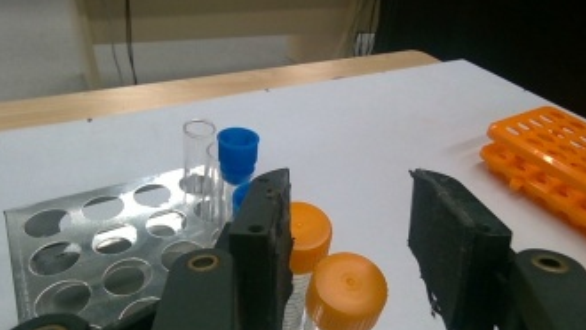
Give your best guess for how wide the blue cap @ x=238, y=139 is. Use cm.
1.4 cm
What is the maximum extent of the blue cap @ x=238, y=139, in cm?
2.2 cm
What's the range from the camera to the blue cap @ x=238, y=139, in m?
0.151 m
